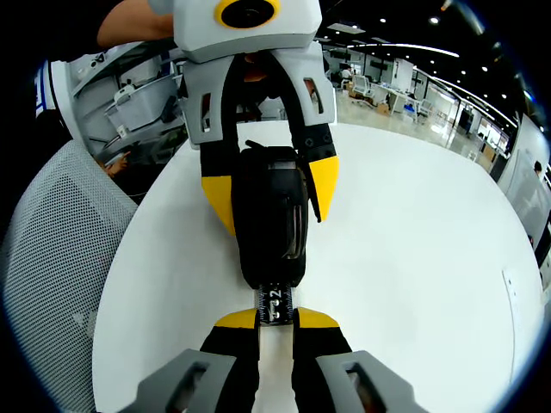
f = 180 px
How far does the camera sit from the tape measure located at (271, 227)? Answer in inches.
Estimated at 3.8 in.
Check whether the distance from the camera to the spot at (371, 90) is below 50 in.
no
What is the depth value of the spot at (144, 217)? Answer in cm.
It's about 19.3 cm away.
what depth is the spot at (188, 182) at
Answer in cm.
23.5 cm or so.
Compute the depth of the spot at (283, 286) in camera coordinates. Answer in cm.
12.2 cm from the camera.
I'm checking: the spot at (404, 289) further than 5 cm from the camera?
yes
